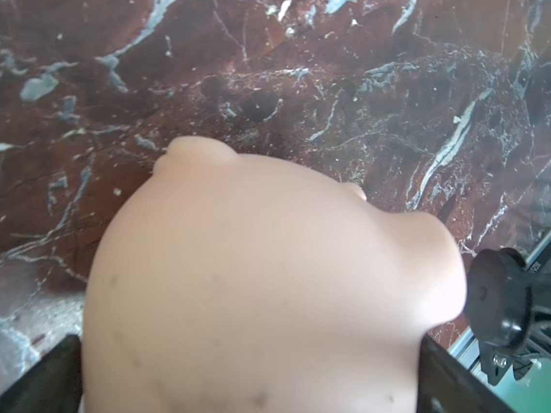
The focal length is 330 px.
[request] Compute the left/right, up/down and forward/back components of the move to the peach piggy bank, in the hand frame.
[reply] 0.6 centimeters to the right, 2.9 centimeters up and 0.9 centimeters back
